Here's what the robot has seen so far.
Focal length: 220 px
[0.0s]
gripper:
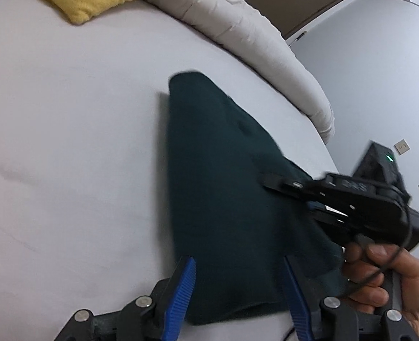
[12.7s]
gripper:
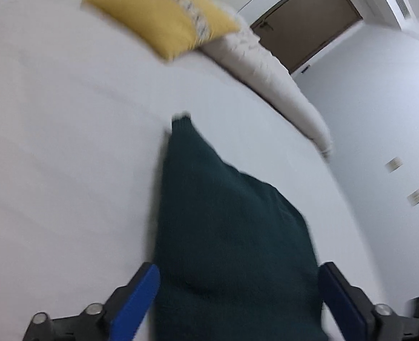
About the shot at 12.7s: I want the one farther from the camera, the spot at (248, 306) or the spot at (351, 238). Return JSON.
{"value": "spot at (351, 238)"}
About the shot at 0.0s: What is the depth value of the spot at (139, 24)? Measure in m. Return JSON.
{"value_m": 0.379}
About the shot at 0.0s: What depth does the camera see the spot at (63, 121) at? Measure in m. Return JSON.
{"value_m": 0.166}
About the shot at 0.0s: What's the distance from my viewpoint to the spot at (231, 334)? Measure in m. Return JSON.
{"value_m": 0.151}
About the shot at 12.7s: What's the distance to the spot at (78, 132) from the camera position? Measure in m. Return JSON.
{"value_m": 0.206}
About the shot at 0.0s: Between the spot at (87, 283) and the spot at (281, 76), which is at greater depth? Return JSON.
{"value": "spot at (281, 76)"}
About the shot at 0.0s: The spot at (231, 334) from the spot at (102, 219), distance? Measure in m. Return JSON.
{"value_m": 0.143}
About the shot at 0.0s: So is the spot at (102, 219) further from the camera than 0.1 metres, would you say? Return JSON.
{"value": true}
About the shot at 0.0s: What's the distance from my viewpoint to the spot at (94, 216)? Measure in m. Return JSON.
{"value_m": 0.144}
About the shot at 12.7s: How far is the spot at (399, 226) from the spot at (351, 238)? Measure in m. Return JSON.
{"value_m": 0.932}
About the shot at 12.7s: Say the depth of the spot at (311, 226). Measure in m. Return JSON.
{"value_m": 0.420}
